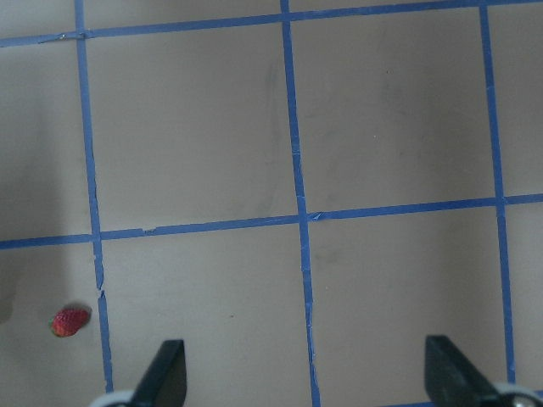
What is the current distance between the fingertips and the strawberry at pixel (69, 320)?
About 37.4 cm straight-line.
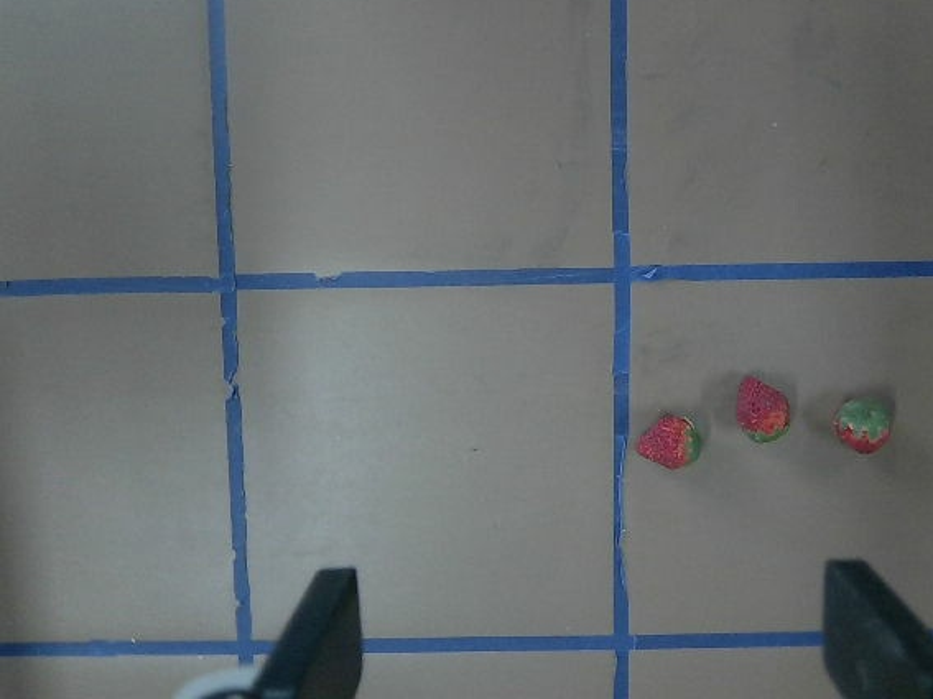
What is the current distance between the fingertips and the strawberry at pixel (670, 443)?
About 30.3 cm straight-line.
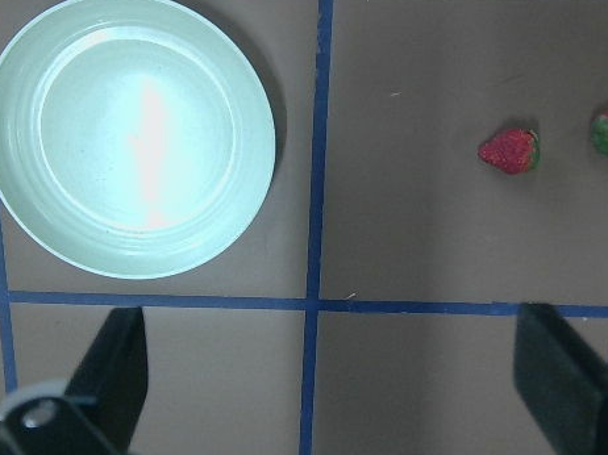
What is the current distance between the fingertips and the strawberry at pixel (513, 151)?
About 29.1 cm straight-line.
